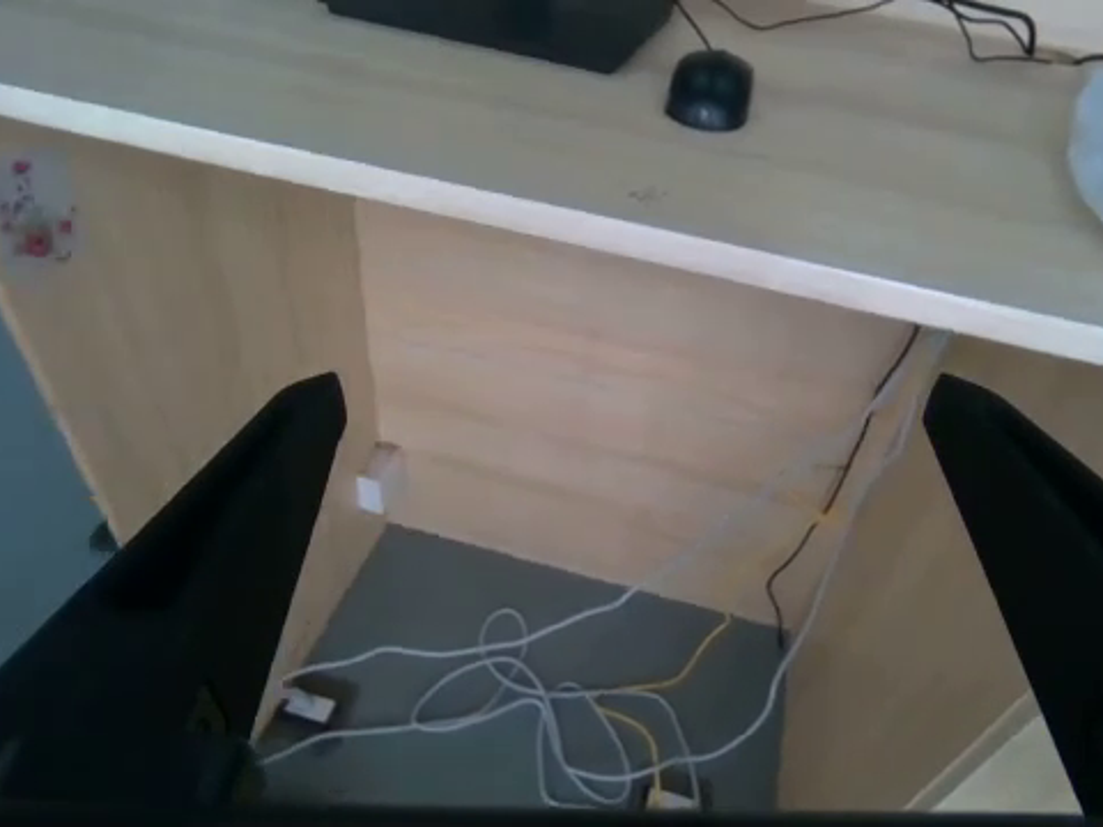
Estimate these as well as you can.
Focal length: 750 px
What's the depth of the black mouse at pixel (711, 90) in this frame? 0.453 m from the camera.
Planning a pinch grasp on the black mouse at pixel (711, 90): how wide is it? About 0.048 m across.
